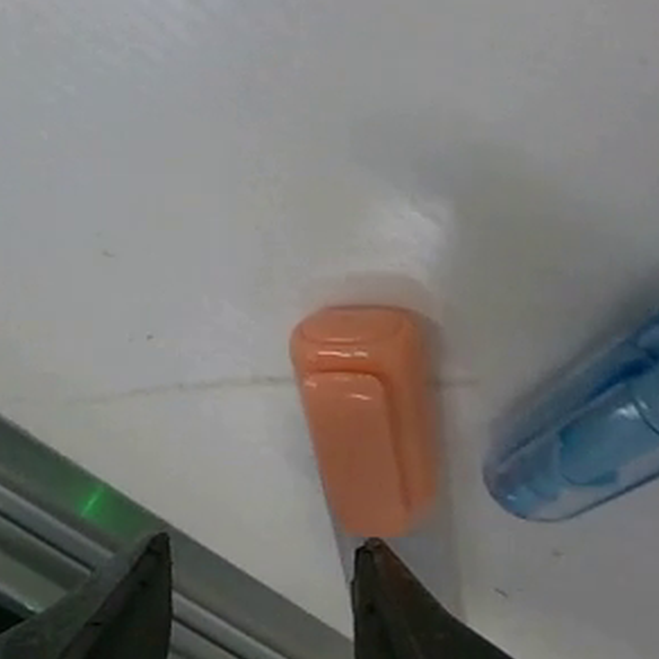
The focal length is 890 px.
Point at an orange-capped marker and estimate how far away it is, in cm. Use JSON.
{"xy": [359, 357], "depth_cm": 15.2}
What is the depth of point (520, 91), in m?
0.128
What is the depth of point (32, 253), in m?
0.172
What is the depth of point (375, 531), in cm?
17.5
